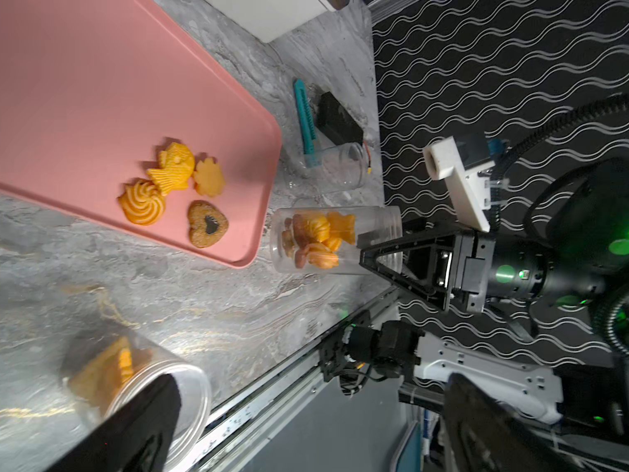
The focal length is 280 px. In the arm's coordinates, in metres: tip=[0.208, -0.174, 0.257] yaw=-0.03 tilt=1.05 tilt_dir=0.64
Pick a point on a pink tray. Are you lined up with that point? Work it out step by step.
Pink tray: at (60, 87)
Where the gripper would land, going straight down: (84, 316)
Error right in the picture ≈ -0.030 m
Error up in the picture ≈ 0.177 m
Picture right, in the arm's axes = (cos(yaw), sin(yaw)) = (cos(-0.03), sin(-0.03)) = (1.000, -0.030)
Picture up, in the arm's axes = (-sin(yaw), cos(yaw)) = (0.030, 1.000)
Move = error right × picture right + error up × picture up = -0.030 × (1.000, -0.030) + 0.177 × (0.030, 1.000) = (-0.025, 0.178) m
Goal = tip + move = (0.208, -0.174) + (-0.025, 0.178) = (0.183, 0.004) m
Length of the move = √((-0.025)² + 0.178²) = 0.180 m
Lined up (within 0.02 m)? 0.180 ≥ 0.02, so no
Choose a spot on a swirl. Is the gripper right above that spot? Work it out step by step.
Swirl: at (141, 202)
Where the gripper would land, going straight down: (84, 316)
Error right in the picture ≈ 0.033 m
Error up in the picture ≈ 0.096 m
Picture right, in the arm's axes = (cos(yaw), sin(yaw)) = (cos(-0.03), sin(-0.03)) = (1.000, -0.030)
Picture up, in the arm's axes = (-sin(yaw), cos(yaw)) = (0.030, 1.000)
Move = error right × picture right + error up × picture up = 0.033 × (1.000, -0.030) + 0.096 × (0.030, 1.000) = (0.036, 0.095) m
Goal = tip + move = (0.208, -0.174) + (0.036, 0.095) = (0.244, -0.079) m
Length of the move = √(0.036² + 0.095²) = 0.102 m
Lined up (within 0.02 m)? 0.102 ≥ 0.02, so no
